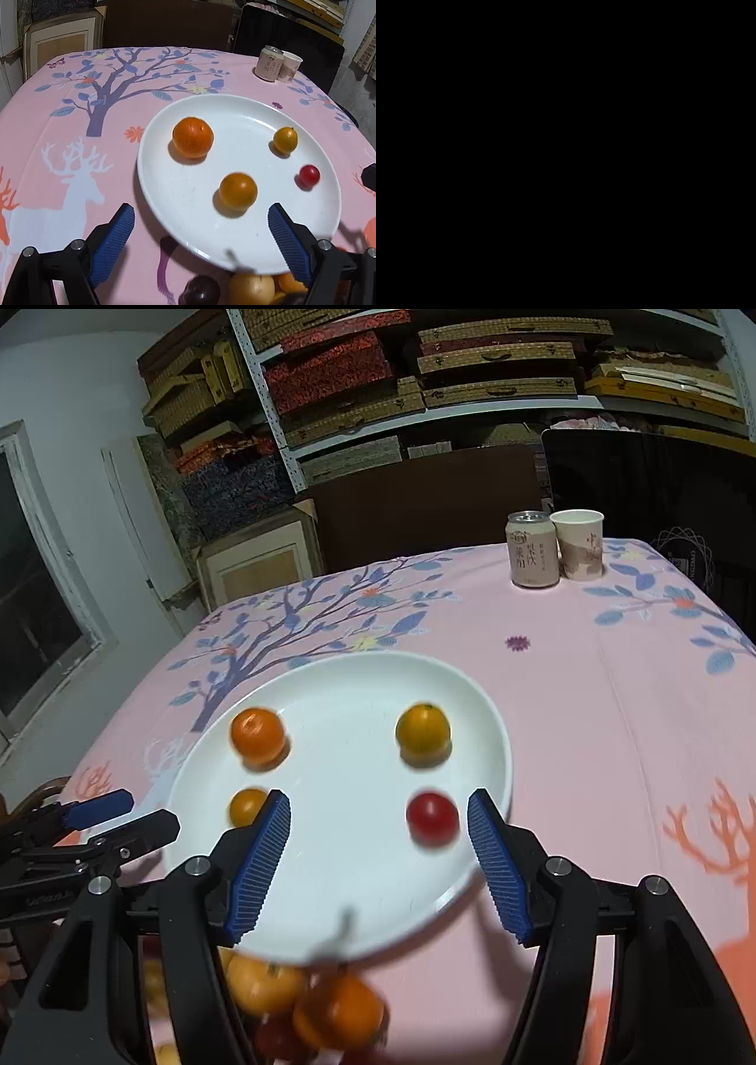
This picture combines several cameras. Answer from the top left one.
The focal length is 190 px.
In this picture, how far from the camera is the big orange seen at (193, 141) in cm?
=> ~20.4cm
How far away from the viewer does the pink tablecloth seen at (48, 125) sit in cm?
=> ~24.1cm
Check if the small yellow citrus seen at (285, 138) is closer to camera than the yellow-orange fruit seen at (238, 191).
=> no
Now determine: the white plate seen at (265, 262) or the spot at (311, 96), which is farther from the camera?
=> the spot at (311, 96)
